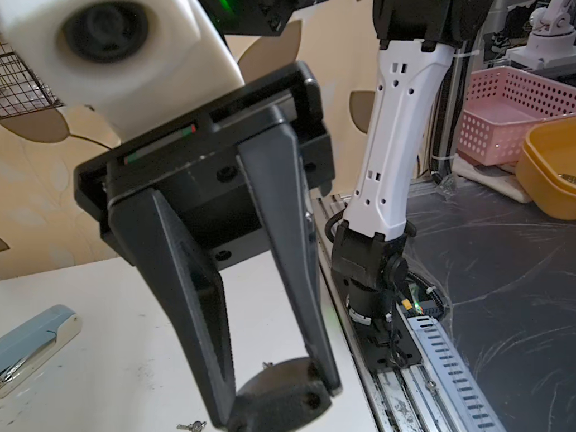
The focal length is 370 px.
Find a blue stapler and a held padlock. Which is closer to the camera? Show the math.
Blue stapler: at (27, 348), depth ≈ 56.5 cm
Held padlock: at (279, 400), depth ≈ 10.9 cm
Comparison: 10.9 < 56.5
Closer: held padlock
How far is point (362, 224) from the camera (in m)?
0.442
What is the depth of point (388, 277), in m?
0.452
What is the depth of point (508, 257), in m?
0.587
